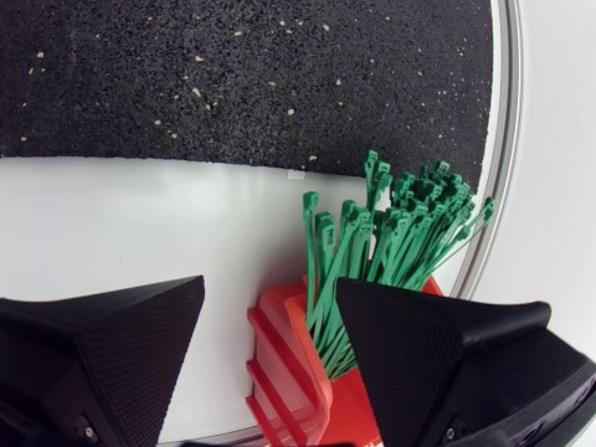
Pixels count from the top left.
the red box at column 288, row 354 / the spot at pixel column 245, row 409 distance (centimeters):
19.1
further back: the spot at pixel column 88, row 204 or the red box at column 288, row 354:
red box at column 288, row 354
distance camera to the spot at pixel column 391, row 394 (centimeters):
7.1
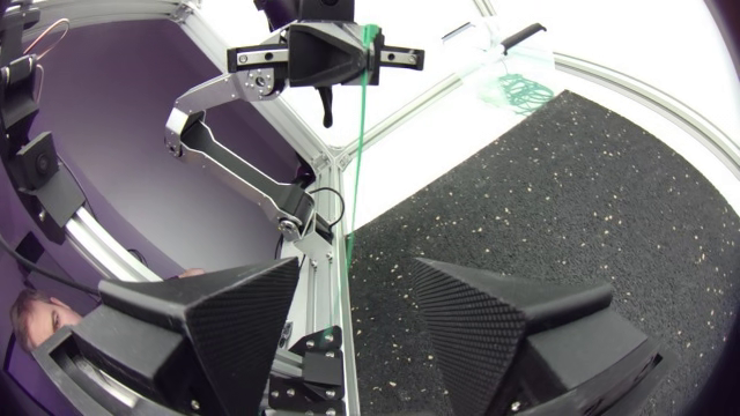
the spot at pixel column 436, row 103 / the spot at pixel column 574, row 97 distance (centimeters):
43.3
further back: the spot at pixel column 439, row 332 or the spot at pixel column 384, row 30:
spot at pixel column 384, row 30
distance camera to the spot at pixel column 436, row 103 (centimeters):
74.8
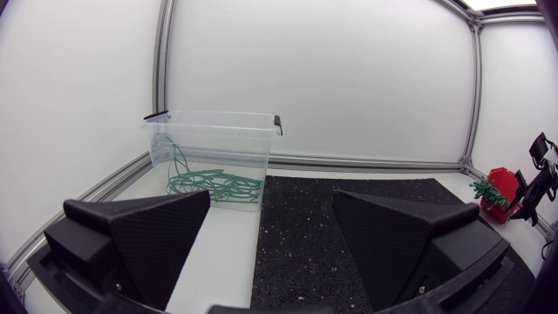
the bin at column 218, row 131 / the spot at pixel column 376, row 76 distance (centimeters):
54.6
further back: the spot at pixel column 221, row 290 or the bin at column 218, row 131:
bin at column 218, row 131
distance camera to the spot at pixel column 303, row 112 (centimeters):
61.5
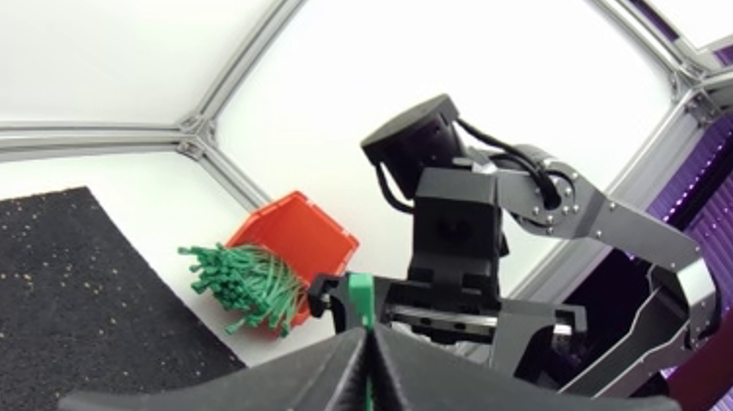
the spot at pixel column 679, row 63 / the spot at pixel column 710, row 330 distance (centimeters):
54.4
further back: the spot at pixel column 529, row 273 or the spot at pixel column 71, row 384:
spot at pixel column 529, row 273
distance camera to the spot at pixel column 720, row 410 (centimeters):
206.7
